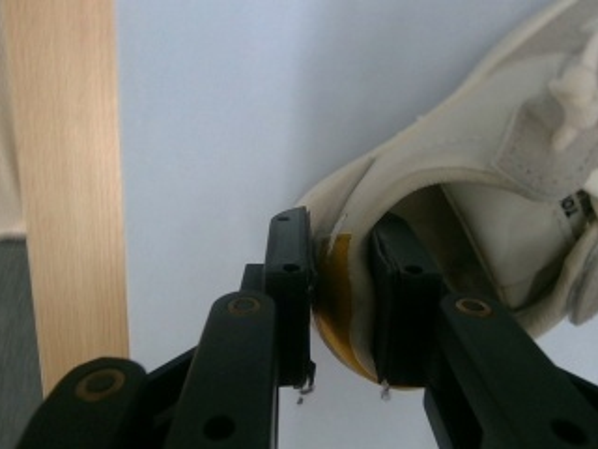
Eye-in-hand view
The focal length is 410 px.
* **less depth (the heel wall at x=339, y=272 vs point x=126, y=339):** the heel wall at x=339, y=272
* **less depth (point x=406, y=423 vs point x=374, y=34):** point x=374, y=34
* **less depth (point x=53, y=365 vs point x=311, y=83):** point x=311, y=83
